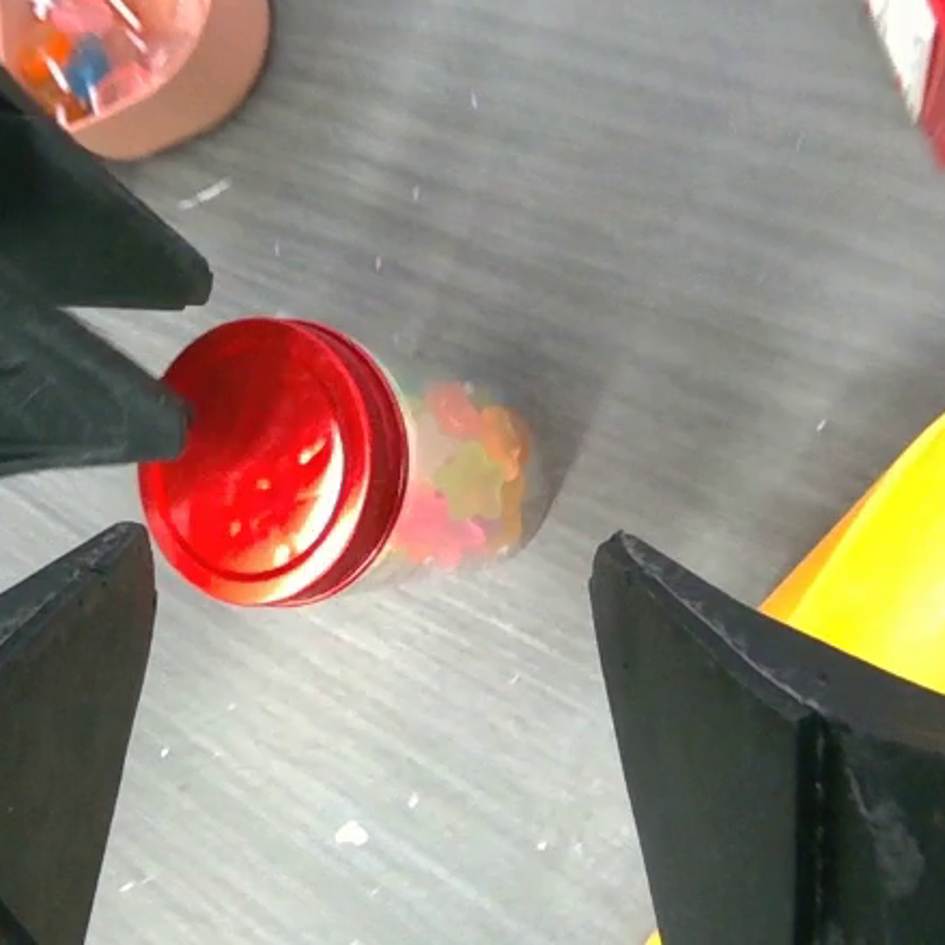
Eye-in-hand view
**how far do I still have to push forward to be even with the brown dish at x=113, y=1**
roughly 11.0 in

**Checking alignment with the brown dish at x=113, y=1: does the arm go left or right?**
left

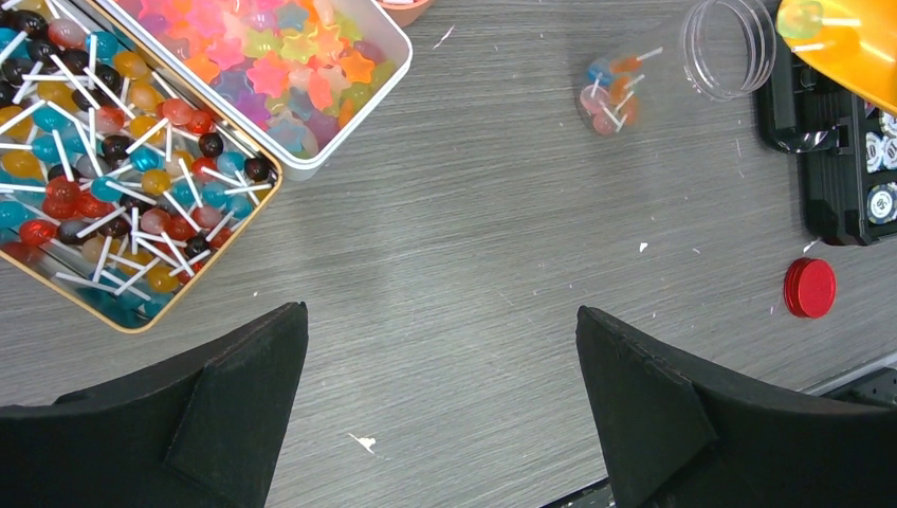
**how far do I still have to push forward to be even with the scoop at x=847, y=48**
roughly 6.5 in

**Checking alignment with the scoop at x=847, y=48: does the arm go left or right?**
right

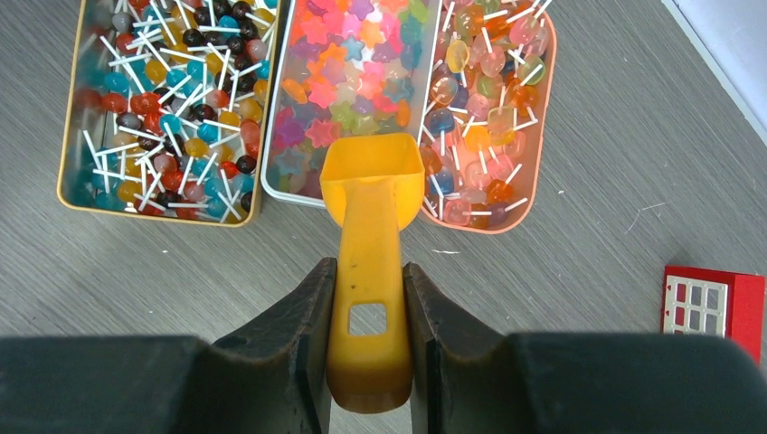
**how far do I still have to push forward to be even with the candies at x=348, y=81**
roughly 7.9 in

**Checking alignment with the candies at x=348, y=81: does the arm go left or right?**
left

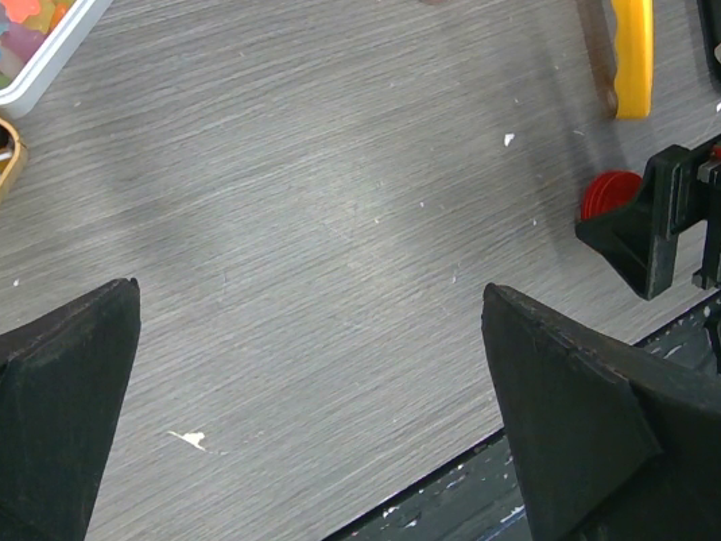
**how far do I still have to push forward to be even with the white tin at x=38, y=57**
roughly 4.8 in

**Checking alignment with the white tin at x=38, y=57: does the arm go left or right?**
left

